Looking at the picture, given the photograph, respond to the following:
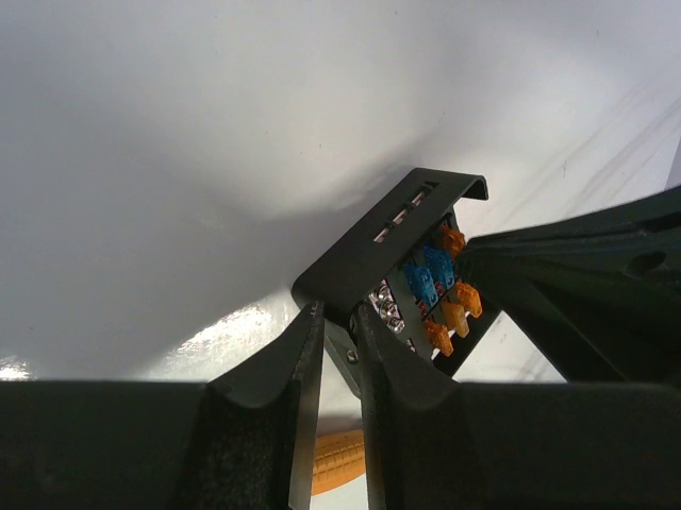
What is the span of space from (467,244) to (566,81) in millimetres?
181

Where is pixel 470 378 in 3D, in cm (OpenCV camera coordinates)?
(9.4, 8.8, 29.9)

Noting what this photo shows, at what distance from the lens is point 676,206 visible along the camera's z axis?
10.8 cm

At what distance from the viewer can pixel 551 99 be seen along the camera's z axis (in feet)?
0.87

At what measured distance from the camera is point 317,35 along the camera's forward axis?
140 millimetres

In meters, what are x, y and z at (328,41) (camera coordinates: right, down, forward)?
(-0.004, -0.075, 0.144)

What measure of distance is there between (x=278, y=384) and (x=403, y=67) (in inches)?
5.64

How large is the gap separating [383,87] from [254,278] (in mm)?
91

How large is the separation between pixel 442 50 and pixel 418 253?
0.09 metres

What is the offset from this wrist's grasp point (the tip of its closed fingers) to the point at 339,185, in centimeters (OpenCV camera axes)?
(0.6, -4.6, 1.5)

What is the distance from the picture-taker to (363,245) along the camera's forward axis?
0.539 feet

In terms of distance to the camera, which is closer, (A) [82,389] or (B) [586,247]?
(A) [82,389]

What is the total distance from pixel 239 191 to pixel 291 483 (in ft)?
0.31

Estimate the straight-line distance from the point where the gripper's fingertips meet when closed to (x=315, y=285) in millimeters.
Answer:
11

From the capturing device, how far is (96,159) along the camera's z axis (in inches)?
4.22

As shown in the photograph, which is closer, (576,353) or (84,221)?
(84,221)

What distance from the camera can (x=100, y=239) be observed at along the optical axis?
11.3cm

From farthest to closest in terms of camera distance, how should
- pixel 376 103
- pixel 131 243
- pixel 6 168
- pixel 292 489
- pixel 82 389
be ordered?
pixel 376 103, pixel 131 243, pixel 6 168, pixel 292 489, pixel 82 389

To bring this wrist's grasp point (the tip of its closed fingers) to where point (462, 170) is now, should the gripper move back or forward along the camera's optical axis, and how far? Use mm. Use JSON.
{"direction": "forward", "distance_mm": 69}

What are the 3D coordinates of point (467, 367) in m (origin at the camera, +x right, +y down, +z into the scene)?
(0.088, 0.076, 0.288)

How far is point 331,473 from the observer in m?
0.17

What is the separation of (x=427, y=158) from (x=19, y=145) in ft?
0.51

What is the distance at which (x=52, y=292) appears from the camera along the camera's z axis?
10.9cm

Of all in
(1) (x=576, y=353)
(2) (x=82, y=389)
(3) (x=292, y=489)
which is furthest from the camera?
(1) (x=576, y=353)

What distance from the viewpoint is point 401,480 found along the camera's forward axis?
0.06m

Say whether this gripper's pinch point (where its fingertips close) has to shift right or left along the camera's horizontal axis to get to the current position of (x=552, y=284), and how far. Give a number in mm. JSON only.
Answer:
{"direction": "right", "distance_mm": 78}

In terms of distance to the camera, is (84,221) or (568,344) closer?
(84,221)
